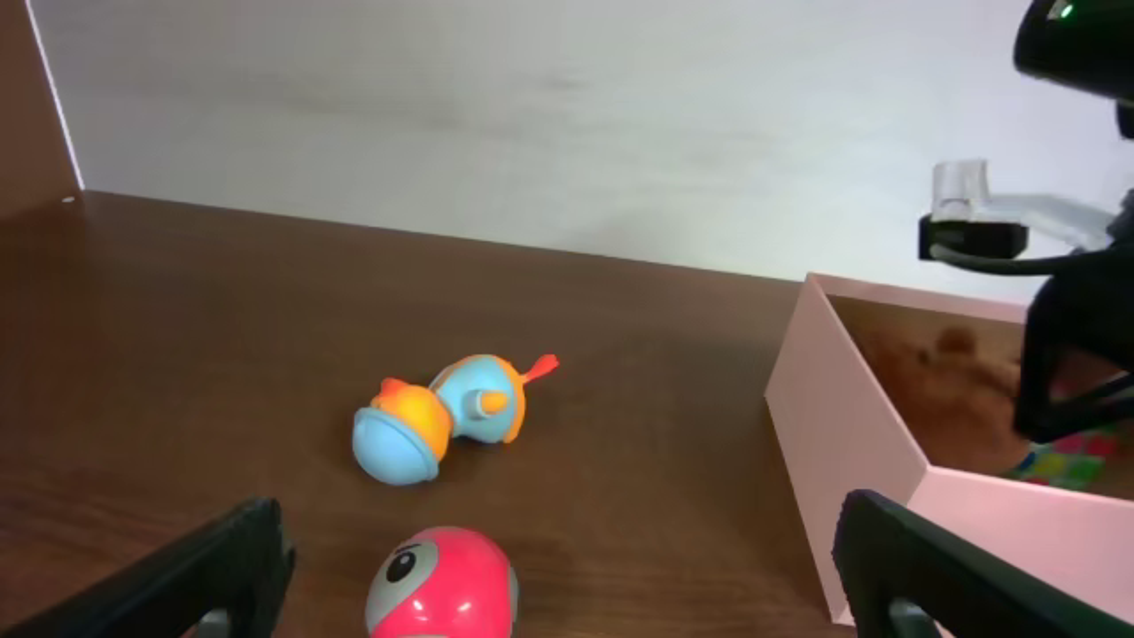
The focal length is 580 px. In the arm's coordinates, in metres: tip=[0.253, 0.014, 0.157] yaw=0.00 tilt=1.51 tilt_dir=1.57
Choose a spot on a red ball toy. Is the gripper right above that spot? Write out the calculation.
Red ball toy: at (442, 587)
Spot straight below the gripper: below the picture
Offset right in the picture: about -0.032 m
Offset up in the picture: about 0.069 m
Picture right, in the arm's axes = (cos(yaw), sin(yaw)) = (cos(0.00), sin(0.00)) = (1.000, 0.000)
Picture up, in the arm's axes = (-sin(yaw), cos(yaw)) = (0.000, 1.000)
Move = offset right * picture right + offset up * picture up = -0.032 * (1.000, 0.000) + 0.069 * (0.000, 1.000) = (-0.032, 0.069) m
Target = tip + move = (0.253, 0.014) + (-0.032, 0.069) = (0.221, 0.083) m
Length of the move = sqrt((-0.032)^2 + 0.069^2) = 0.076 m
Lined up (within 0.02 m)? 0.076 >= 0.02, so no
